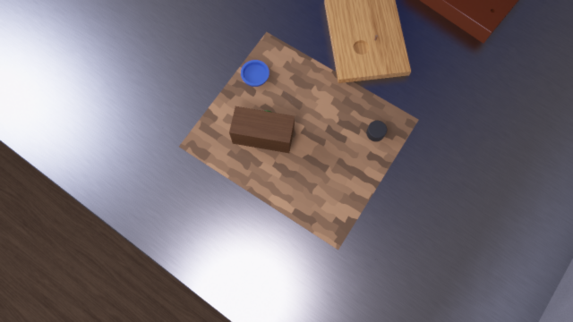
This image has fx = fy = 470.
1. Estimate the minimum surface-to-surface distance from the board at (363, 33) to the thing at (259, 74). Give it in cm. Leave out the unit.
12.6
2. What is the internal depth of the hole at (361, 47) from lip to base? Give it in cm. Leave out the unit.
0.9
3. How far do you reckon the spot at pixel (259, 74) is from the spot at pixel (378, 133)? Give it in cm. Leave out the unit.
24.7
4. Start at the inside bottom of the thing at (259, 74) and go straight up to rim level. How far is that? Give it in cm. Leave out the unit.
0.8
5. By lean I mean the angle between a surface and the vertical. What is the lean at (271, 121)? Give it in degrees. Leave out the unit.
90
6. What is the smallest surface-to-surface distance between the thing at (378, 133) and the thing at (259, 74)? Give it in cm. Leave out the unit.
20.5
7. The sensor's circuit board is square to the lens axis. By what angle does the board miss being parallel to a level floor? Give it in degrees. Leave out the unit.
17
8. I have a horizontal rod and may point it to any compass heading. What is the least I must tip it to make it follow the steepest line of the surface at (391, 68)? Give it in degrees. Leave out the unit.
2
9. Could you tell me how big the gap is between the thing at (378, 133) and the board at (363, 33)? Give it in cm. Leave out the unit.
9.0
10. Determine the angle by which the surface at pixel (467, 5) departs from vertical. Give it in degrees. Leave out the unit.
90
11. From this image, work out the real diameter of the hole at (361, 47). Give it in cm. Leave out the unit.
3.0
